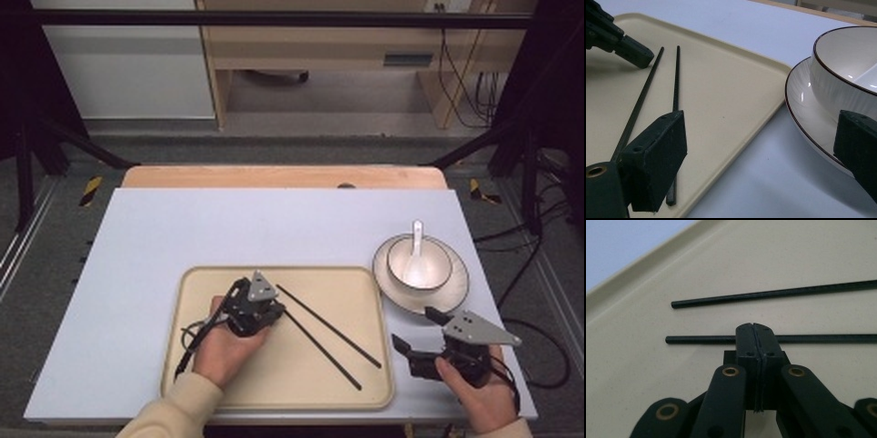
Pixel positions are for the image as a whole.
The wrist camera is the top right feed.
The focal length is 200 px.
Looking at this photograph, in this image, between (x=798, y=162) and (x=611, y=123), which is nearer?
(x=798, y=162)

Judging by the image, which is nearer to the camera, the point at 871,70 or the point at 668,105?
the point at 871,70

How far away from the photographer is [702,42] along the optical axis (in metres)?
0.316

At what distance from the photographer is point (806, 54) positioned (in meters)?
0.283

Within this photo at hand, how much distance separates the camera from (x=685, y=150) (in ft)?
0.313

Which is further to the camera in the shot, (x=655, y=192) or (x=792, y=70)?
(x=792, y=70)

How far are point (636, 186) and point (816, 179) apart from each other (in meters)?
0.130

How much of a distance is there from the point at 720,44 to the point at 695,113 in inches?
5.44

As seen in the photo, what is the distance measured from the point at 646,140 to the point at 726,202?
0.311 feet

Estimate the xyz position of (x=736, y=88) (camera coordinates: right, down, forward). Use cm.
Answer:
(0.6, -2.4, 23.1)

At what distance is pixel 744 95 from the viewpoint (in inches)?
8.72

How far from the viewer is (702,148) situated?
0.174 metres

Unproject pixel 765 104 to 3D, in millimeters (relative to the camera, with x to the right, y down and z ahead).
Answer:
(36, -4, 208)

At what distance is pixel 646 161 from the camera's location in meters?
0.065

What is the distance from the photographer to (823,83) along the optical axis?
0.465ft

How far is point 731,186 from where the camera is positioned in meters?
0.151

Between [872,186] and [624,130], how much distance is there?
0.644 ft
